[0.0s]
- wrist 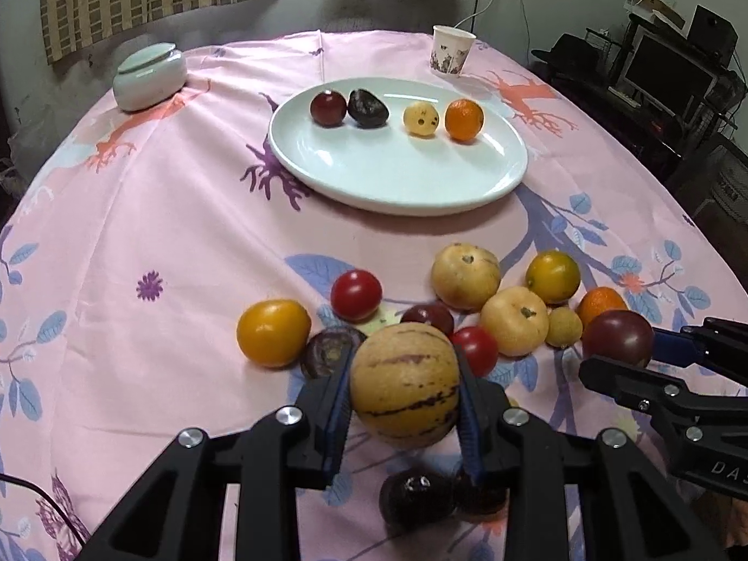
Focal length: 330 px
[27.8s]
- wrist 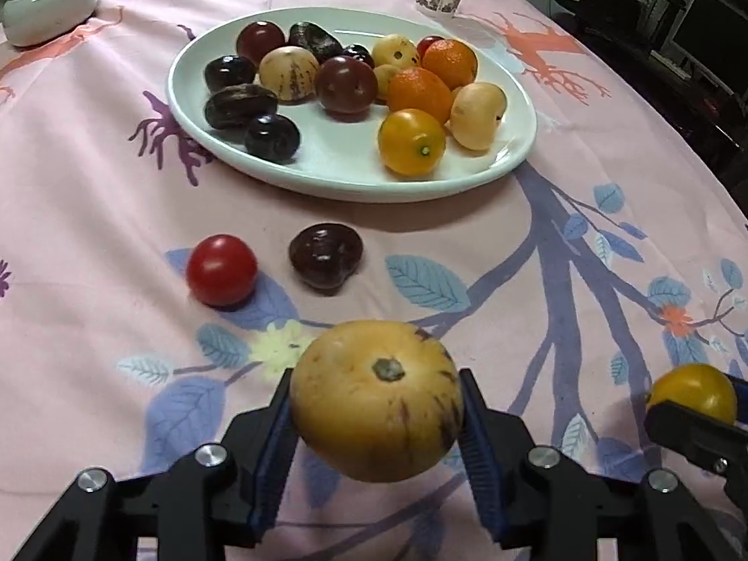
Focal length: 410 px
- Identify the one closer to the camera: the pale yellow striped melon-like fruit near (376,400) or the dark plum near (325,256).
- The pale yellow striped melon-like fruit
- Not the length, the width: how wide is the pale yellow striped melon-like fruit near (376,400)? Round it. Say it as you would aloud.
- Four centimetres
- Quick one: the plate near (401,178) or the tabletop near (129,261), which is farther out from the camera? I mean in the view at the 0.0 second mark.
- The plate
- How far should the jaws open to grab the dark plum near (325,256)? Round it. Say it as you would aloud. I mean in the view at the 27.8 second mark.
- Three centimetres
